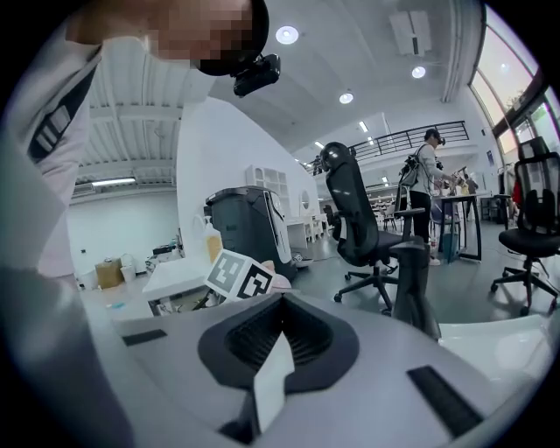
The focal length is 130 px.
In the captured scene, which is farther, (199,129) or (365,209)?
(199,129)

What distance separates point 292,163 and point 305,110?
348.8 centimetres

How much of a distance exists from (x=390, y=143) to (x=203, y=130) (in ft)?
19.978

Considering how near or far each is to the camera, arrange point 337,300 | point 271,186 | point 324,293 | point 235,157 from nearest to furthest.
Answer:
point 337,300, point 324,293, point 235,157, point 271,186

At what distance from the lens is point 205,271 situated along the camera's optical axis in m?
0.614

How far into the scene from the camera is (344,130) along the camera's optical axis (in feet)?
16.411

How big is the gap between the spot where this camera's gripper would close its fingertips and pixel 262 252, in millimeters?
1094

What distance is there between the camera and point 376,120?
3930mm

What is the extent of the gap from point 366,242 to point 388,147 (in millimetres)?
5812

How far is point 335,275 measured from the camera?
4.744ft

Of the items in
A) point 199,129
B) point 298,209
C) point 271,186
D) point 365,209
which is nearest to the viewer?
point 365,209

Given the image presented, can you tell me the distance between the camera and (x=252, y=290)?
176 mm

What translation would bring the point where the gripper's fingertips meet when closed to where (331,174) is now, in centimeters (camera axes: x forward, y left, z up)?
(78.6, -36.1, 43.2)

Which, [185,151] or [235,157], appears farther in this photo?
[235,157]

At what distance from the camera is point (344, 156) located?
69.9 cm

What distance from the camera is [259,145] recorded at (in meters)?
2.714

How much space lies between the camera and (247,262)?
0.571ft

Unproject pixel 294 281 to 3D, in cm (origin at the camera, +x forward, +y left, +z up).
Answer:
(145.6, -13.7, -63.3)

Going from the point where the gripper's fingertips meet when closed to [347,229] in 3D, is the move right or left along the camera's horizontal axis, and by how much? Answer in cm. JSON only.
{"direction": "right", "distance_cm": 46.4}

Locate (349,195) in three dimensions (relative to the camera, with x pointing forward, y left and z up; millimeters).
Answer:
(791, -434, 202)

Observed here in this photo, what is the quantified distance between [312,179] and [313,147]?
3.384 m

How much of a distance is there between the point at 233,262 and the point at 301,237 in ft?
9.570

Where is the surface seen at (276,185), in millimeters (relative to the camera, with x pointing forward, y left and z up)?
(2845, 145, 901)

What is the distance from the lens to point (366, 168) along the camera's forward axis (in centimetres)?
444.9

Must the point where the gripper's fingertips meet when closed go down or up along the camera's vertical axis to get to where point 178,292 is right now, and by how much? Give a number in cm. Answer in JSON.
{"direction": "down", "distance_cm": 24.2}

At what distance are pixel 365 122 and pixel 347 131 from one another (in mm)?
920

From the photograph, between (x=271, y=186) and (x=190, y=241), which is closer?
(x=190, y=241)
